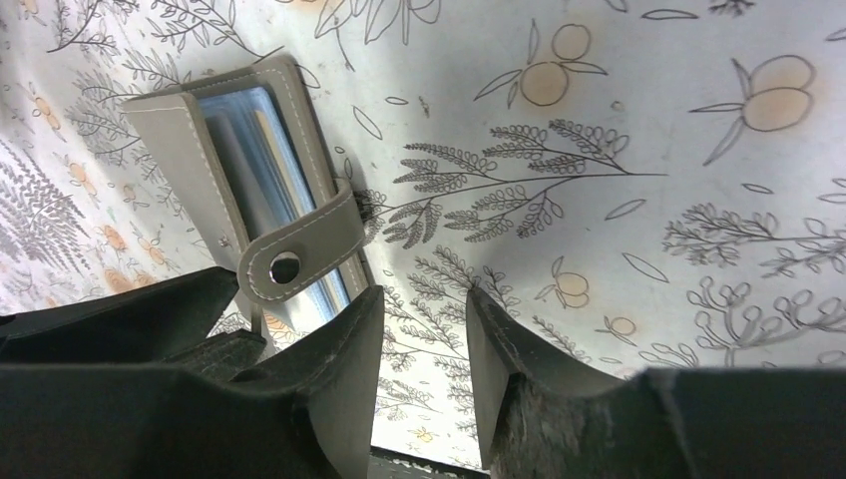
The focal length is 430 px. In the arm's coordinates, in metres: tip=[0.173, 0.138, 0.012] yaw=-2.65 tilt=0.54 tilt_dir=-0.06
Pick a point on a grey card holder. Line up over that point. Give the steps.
Grey card holder: pixel (291, 256)
Spot straight below the gripper: (437, 280)
Error right in the image: about -0.029 m
Error up in the image: about 0.026 m
Image right, in the arm's axes = (cos(yaw), sin(yaw)) = (cos(-2.65), sin(-2.65)) = (-0.882, -0.472)
Image up, in the arm's axes = (-sin(yaw), cos(yaw)) = (0.472, -0.882)
Move = error right * image right + error up * image up = -0.029 * (-0.882, -0.472) + 0.026 * (0.472, -0.882) = (0.038, -0.009) m
Goal = tip + move = (0.173, 0.138) + (0.038, -0.009) = (0.211, 0.129) m
Length of the move = sqrt(0.038^2 + (-0.009)^2) = 0.039 m
Lined up already (within 0.02 m)? 0.039 >= 0.02, so no
